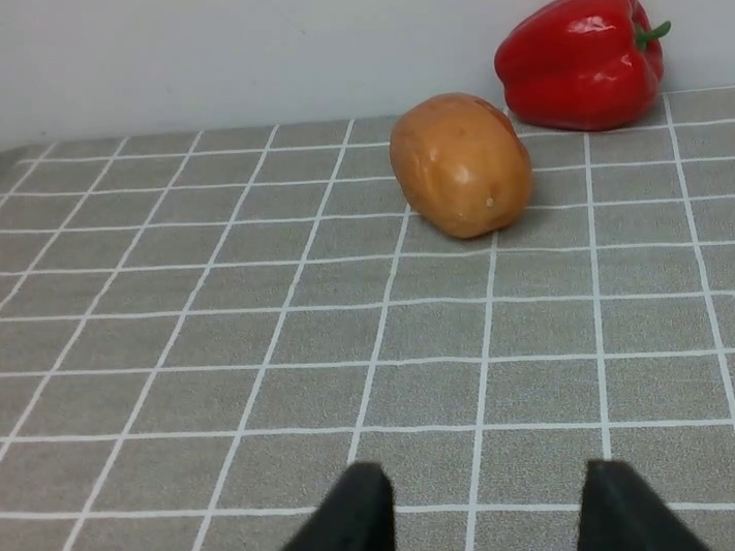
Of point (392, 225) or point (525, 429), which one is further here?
point (392, 225)

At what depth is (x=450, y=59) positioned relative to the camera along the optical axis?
0.537m

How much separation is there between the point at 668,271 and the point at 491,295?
76mm

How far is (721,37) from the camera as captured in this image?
0.513 m

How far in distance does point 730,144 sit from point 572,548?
10.56 inches

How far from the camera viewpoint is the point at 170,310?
0.422m

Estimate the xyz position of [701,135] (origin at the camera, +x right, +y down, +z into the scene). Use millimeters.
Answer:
(175, -74, 478)

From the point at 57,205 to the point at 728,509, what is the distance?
0.380m

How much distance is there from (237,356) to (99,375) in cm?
5.6

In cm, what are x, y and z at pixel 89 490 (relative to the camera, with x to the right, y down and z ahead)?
(-9.7, 7.5, 33.8)

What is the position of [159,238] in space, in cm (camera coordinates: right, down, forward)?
(-10.2, -1.8, 47.6)

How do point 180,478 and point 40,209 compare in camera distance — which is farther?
point 40,209

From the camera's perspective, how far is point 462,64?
538 millimetres

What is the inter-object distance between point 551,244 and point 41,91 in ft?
1.080

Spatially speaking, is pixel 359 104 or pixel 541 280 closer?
pixel 541 280

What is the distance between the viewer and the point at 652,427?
0.317m

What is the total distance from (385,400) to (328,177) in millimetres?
181

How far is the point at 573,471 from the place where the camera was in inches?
12.09

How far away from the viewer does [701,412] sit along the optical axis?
1.047 ft

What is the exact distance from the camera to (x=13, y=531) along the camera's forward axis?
329 millimetres

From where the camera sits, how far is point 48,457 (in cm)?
35.6
